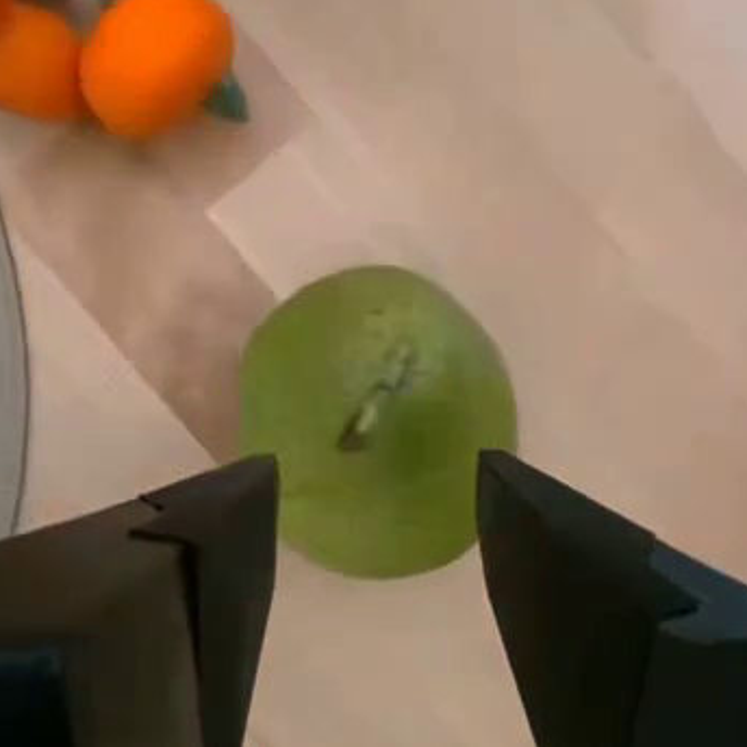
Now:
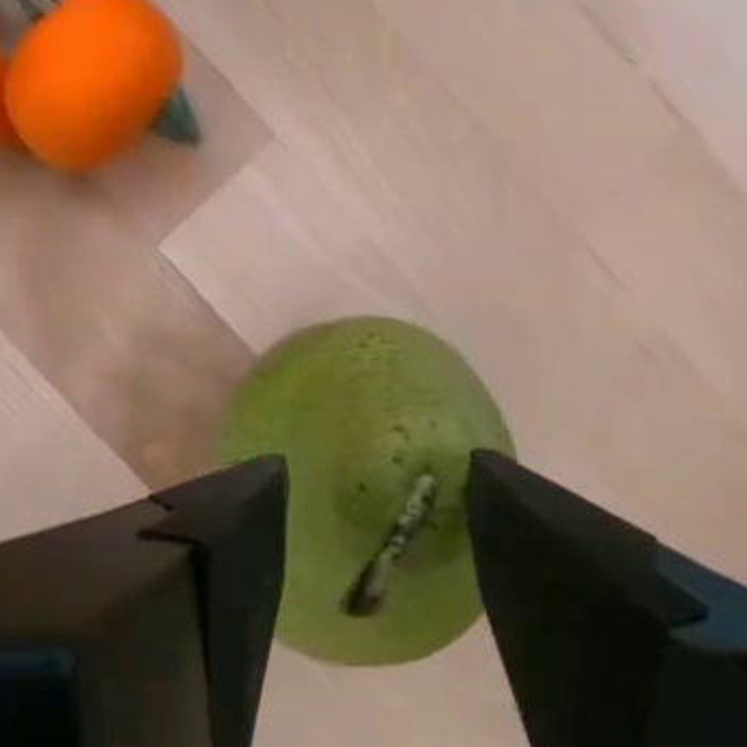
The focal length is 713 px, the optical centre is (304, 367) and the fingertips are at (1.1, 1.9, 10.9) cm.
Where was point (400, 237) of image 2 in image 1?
[427, 213]
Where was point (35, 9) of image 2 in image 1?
out of view
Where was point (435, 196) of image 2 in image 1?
[460, 177]
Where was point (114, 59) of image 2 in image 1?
[173, 43]
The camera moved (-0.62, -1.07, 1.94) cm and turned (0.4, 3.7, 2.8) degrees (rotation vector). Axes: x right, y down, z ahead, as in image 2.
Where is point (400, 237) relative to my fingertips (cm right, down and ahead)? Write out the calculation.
Same point in image 1: (427, 213)
Lens distortion: small
With the camera's turn undone = (427, 213) rotated by (-0.4, -3.7, -2.8) degrees = (372, 215)
Shift in x = 372 - 400 = -28 px
Pixels from centre = 372 - 304 = 68 px
Depth = (focal length × move right - pixels from centre × move ahead) / shift = (713 × (-0.62) - 68 × 1.94) / (-28) = (-442.06 - 131.92) / (-28) = -573.98 / (-28) = 20.5 cm
Right of the camera = (x - centre x) × depth / focal length = (400 - 304) × 20.5 / 713 = 2.8 cm
Down from the camera = (y - centre y) × depth / focal length = (237 - 367) × 20.5 / 713 = -3.7 cm
From the fingertips = (right, down, depth) - fingertips = (2.8, -3.7, 20.5) - (1.1, 1.9, 10.9) = (1.7, -5.6, 9.6) cm
Between the fingers? no
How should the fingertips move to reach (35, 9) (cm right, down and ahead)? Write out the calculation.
Same point in image 1: out of view, so can't triangulate
Depth ≈ 18.4 cm
Right of the camera = (x - centre x) × depth / focal length = (35 - 304) × 18.4 / 713 = -6.9 cm
Down from the camera = (y - centre y) × depth / focal length = (9 - 367) × 18.4 / 713 = -9.2 cm
From the fingertips = (right, down, depth) - fingertips = (-6.9, -9.2, 18.4) - (1.1, 1.9, 10.9) = (-8.0, -11.1, 7.5) cm
Between the fingers? no
